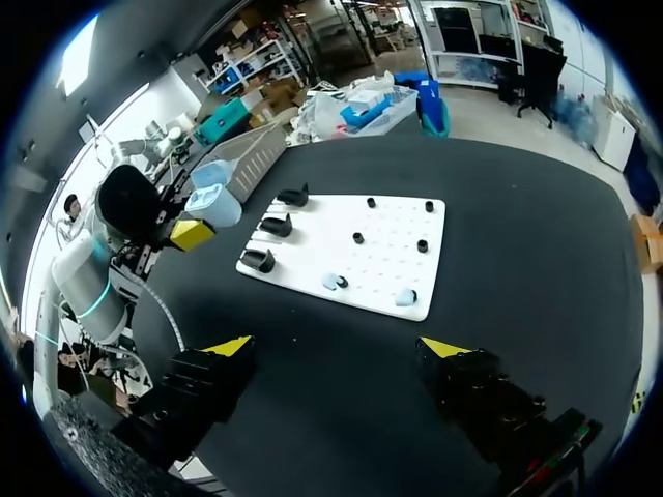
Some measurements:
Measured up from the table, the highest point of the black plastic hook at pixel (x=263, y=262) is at 4.4 cm.
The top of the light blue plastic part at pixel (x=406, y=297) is 4.1 cm above the table.
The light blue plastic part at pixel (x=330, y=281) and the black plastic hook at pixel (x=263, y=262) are 10.1 cm apart.
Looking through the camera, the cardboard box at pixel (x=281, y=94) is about 220.0 cm away.
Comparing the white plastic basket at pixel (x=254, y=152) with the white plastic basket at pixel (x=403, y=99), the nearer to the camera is the white plastic basket at pixel (x=254, y=152).
